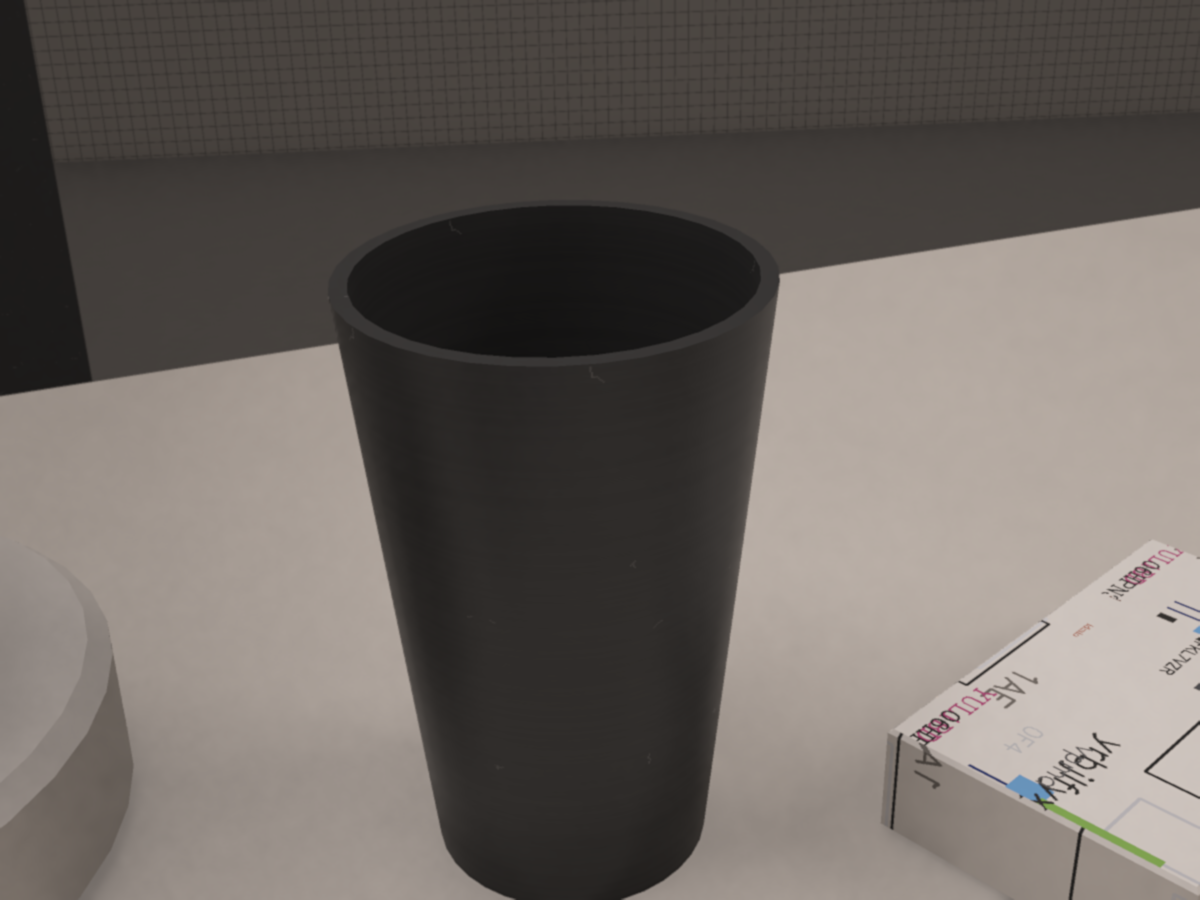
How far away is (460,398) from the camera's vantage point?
0.24 meters

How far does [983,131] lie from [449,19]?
127.5cm

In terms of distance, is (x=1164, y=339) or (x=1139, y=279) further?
(x=1139, y=279)

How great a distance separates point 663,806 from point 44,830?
107 millimetres

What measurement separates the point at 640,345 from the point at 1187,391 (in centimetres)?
24.2

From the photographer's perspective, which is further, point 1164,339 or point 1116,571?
point 1164,339

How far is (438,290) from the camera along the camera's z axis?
292 mm

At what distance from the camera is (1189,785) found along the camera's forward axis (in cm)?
28.5

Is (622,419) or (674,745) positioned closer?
(622,419)

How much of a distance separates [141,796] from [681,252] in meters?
0.15

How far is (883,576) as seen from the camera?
1.283 feet

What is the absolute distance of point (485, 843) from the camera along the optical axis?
0.29 metres

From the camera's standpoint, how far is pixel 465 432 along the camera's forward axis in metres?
0.24

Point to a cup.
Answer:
(561, 517)

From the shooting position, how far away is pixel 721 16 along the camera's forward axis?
147.66 inches

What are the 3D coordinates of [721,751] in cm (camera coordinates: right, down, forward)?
(2.5, 6.2, 33.3)

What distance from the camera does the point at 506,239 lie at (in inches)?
11.63

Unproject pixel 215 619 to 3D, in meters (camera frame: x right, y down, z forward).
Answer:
(-0.090, 0.039, 0.380)
